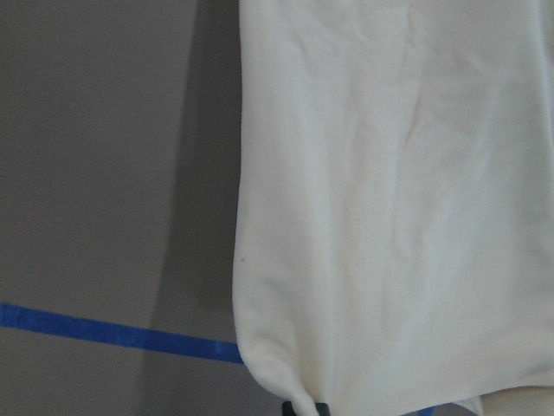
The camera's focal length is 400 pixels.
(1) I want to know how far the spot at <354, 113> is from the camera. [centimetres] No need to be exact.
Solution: 21 cm
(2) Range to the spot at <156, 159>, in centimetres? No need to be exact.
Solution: 18 cm
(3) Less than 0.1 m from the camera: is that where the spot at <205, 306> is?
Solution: No
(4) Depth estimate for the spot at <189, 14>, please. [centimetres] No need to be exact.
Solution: 17 cm
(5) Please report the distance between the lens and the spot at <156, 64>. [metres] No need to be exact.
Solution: 0.17 m
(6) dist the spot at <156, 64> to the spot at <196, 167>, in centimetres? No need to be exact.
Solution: 5 cm
